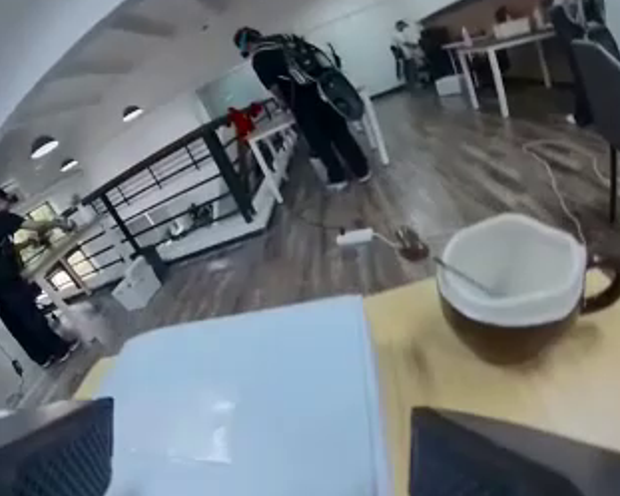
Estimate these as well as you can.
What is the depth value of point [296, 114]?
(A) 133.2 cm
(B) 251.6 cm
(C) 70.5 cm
(B) 251.6 cm

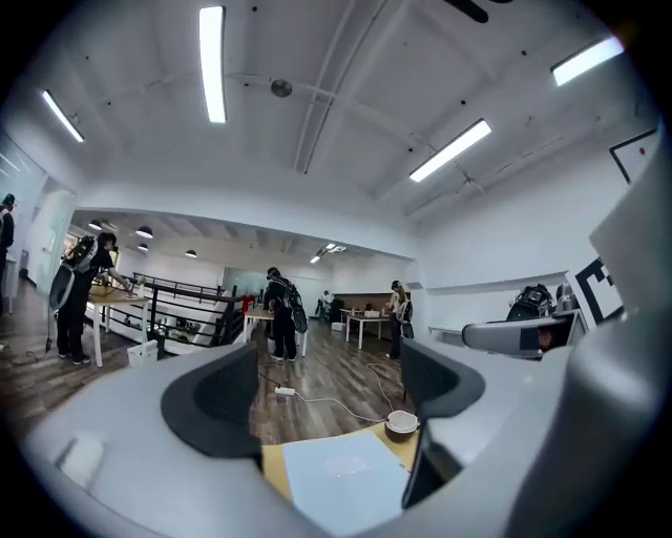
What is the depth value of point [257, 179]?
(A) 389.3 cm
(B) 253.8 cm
(B) 253.8 cm

